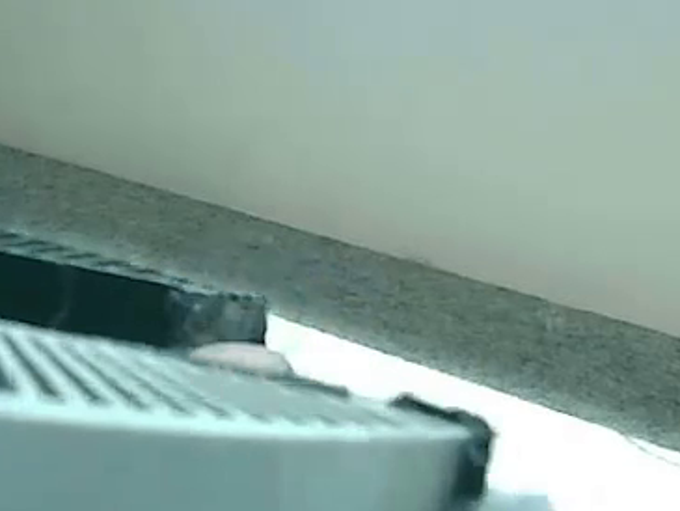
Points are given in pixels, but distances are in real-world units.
The direct distance between pixel (284,219) and pixel (435,4) works out to 6.6 inches.
The distance from the camera to pixel (515,448) comes out to 14.3 inches.
Comparing how far pixel (284,219) and pixel (626,207) are from the camera, the farther is pixel (284,219).
The segment joining pixel (626,207) and pixel (367,314) has a length of 5.7 inches.
The estimated depth of pixel (354,278) from the camera is 19.5 inches.
